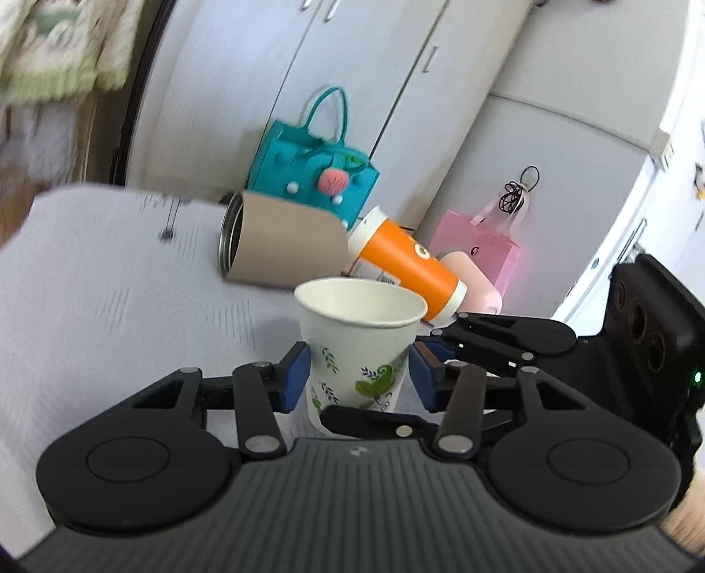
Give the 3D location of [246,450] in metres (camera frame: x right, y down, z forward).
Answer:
(-0.022, 0.036, 0.057)

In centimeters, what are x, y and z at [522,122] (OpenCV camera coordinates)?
(57.8, -52.5, 95.5)

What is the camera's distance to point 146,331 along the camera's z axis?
18.7 cm

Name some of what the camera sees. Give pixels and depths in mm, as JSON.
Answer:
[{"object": "paper cup", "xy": [358, 348], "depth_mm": 137}]

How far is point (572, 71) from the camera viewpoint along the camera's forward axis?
0.76m

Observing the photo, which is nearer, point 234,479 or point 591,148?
point 234,479

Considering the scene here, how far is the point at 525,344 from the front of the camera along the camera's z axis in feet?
0.57

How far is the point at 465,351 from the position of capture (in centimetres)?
19.1

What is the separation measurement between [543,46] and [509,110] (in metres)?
0.32

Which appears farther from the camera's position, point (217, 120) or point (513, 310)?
point (513, 310)

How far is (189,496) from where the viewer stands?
4.1 centimetres

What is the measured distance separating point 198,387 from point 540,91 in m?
1.24

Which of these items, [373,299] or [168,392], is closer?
[168,392]

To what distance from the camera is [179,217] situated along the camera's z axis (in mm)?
313

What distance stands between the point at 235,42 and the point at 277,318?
75.1 cm

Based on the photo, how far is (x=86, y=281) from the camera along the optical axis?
7.31 inches

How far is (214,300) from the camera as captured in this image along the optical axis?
0.24 metres

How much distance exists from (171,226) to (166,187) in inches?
24.22
